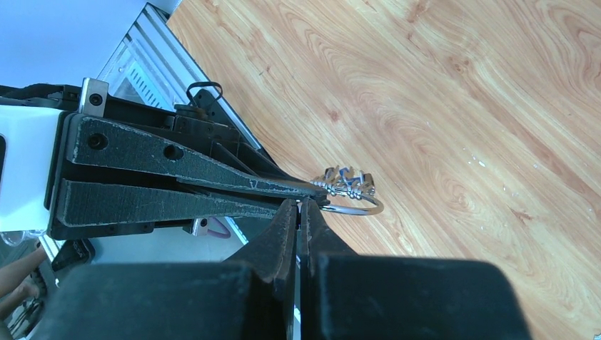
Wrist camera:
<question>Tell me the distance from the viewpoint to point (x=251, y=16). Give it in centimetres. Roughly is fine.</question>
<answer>48 cm</answer>
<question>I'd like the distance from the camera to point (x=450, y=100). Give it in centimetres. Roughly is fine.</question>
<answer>38 cm</answer>
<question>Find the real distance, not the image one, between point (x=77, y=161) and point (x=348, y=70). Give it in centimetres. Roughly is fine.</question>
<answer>37 cm</answer>
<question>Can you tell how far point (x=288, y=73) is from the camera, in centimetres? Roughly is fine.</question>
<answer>46 cm</answer>
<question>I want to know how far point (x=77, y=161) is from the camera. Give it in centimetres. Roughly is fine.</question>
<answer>13 cm</answer>
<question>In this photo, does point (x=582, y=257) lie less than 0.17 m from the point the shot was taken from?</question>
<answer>no</answer>
